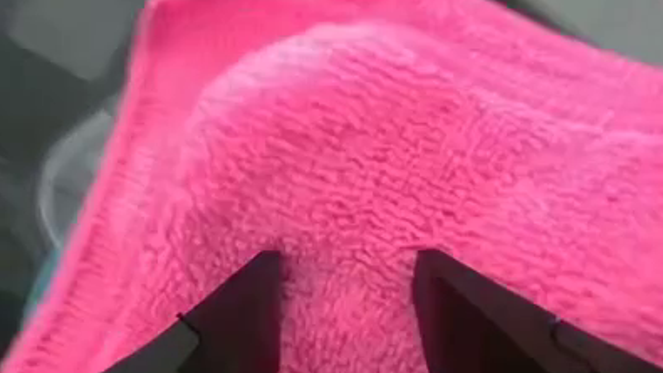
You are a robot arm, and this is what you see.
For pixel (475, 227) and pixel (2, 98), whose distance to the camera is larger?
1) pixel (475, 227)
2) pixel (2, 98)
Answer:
2
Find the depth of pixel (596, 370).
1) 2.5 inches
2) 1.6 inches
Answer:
1
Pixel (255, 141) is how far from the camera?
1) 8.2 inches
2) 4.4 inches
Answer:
2
